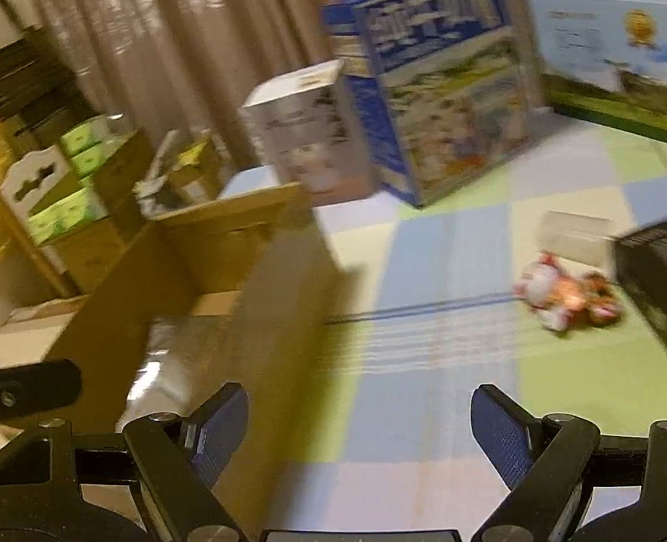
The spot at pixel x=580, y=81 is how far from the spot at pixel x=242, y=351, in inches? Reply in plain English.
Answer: Estimated: 24.5 inches.
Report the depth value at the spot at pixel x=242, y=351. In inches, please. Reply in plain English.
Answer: The camera is 14.5 inches from the spot at pixel x=242, y=351.
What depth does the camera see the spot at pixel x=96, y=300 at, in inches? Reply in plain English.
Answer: Roughly 19.4 inches from the viewpoint.
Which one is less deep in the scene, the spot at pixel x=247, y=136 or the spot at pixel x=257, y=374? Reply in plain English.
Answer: The spot at pixel x=257, y=374, it seems.
